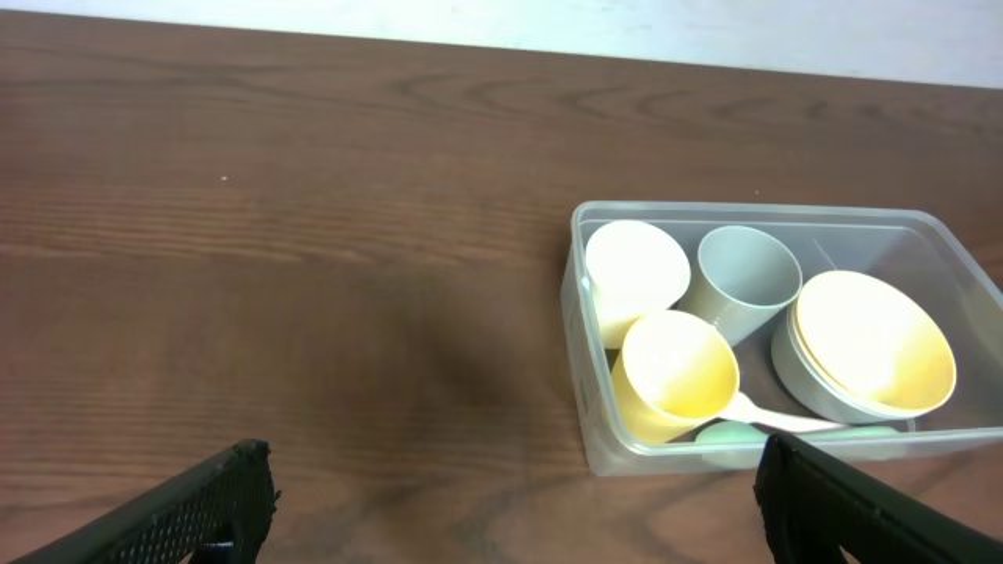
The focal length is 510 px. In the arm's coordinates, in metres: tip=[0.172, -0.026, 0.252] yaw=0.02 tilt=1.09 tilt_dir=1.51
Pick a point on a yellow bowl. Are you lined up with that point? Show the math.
Yellow bowl: pixel (875, 347)
Going straight down, the gripper lands: below the image
Offset right in the image ≈ 0.330 m
Offset up in the image ≈ 0.166 m
Image right, in the arm's axes = (cos(yaw), sin(yaw)) = (cos(0.02), sin(0.02)) = (1.000, 0.020)
Image up, in the arm's axes = (-sin(yaw), cos(yaw)) = (-0.020, 1.000)
Move = offset right · image right + offset up · image up = 0.330 · (1.000, 0.020) + 0.166 · (-0.020, 1.000) = (0.327, 0.173) m
Goal = tip + move = (0.172, -0.026) + (0.327, 0.173) = (0.499, 0.147) m
Distance to move = √(0.327² + 0.173²) = 0.370 m
Lined up (within 0.02 m)? 0.370 ≥ 0.02, so no
